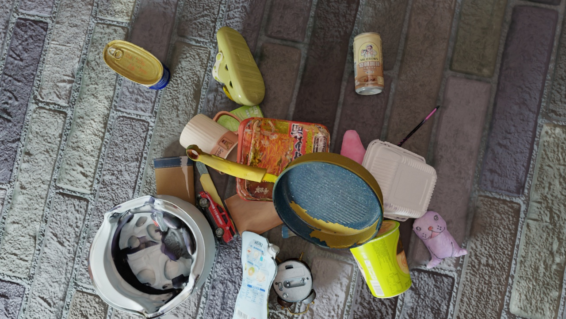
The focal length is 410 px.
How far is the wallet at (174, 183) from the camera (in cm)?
87.8
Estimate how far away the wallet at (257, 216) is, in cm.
86.1
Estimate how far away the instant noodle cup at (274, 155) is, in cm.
81.5
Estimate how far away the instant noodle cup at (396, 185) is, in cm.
76.3
